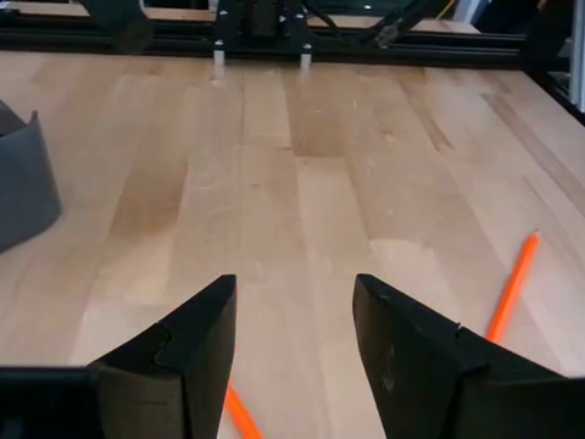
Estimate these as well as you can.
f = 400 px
- depth reading for the surface at (6, 26): 48.2 centimetres
- the surface at (163, 260) vs the surface at (170, 100) closest: the surface at (163, 260)
- measured distance the surface at (546, 229) to the surface at (318, 292): 19.9 centimetres
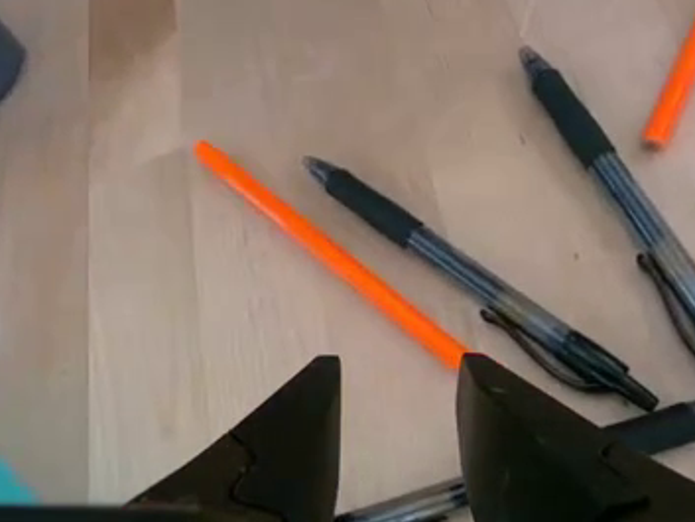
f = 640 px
- depth reading for the surface at (375, 93): 25.2 centimetres
- the surface at (646, 444) vs the surface at (54, 459) closest: the surface at (646, 444)
- measured distance the surface at (491, 454) to the surface at (646, 444): 10.7 centimetres
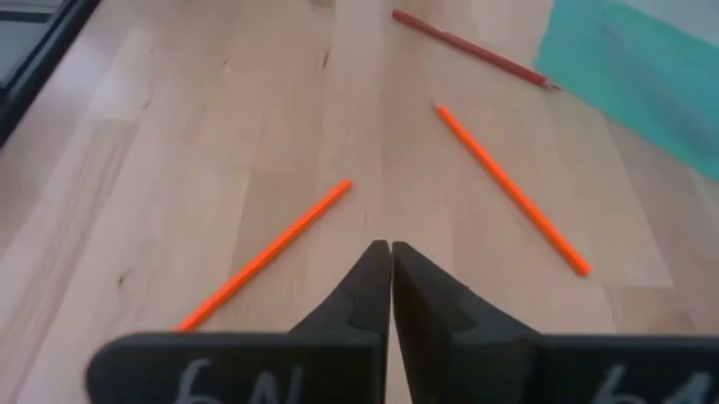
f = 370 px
- depth reading for the surface at (415, 74): 32.5 centimetres
- the surface at (39, 141) vs the surface at (281, 296) closest: the surface at (281, 296)
- measured distance the surface at (281, 296) to the surface at (39, 141): 22.8 centimetres
